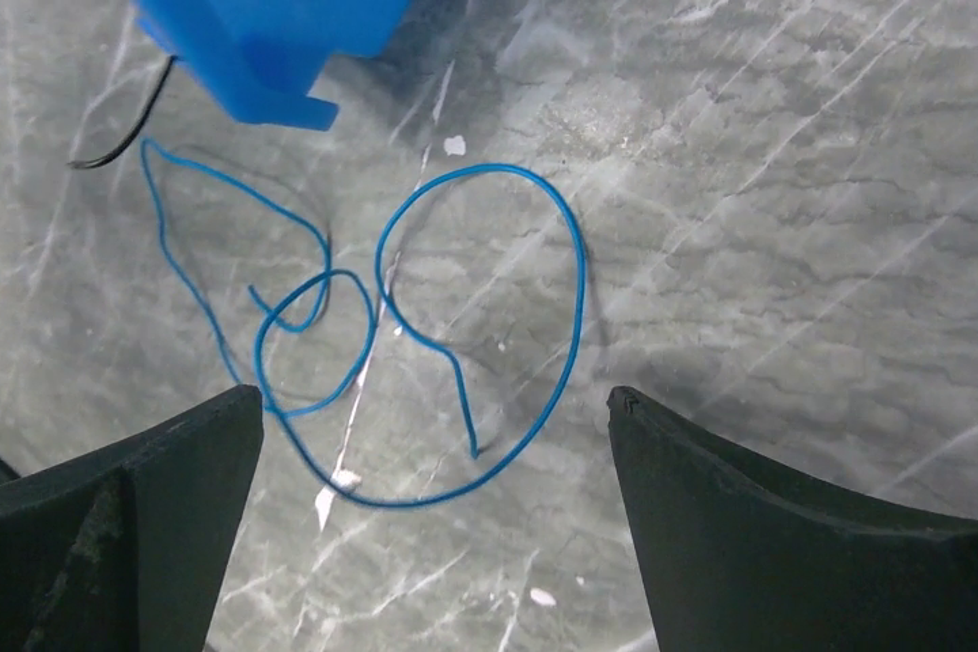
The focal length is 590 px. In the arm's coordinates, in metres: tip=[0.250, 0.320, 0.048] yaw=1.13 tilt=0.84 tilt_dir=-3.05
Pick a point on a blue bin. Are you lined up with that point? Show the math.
Blue bin: at (254, 46)
Where the gripper would land if lowered vertically: (494, 366)
Gap right in the picture: about -0.029 m
Gap up in the picture: about 0.082 m
Picture right, in the arm's axes = (cos(yaw), sin(yaw)) = (cos(1.13), sin(1.13)) = (0.427, 0.904)
Picture up, in the arm's axes = (-sin(yaw), cos(yaw)) = (-0.904, 0.427)
Move = gap right * picture right + gap up * picture up = -0.029 * (0.427, 0.904) + 0.082 * (-0.904, 0.427) = (-0.087, 0.009) m
Goal = tip + move = (0.250, 0.320) + (-0.087, 0.009) = (0.163, 0.329) m
Length of the move = sqrt((-0.087)^2 + 0.009^2) = 0.087 m
Lined up (within 0.02 m)? 0.087 >= 0.02, so no
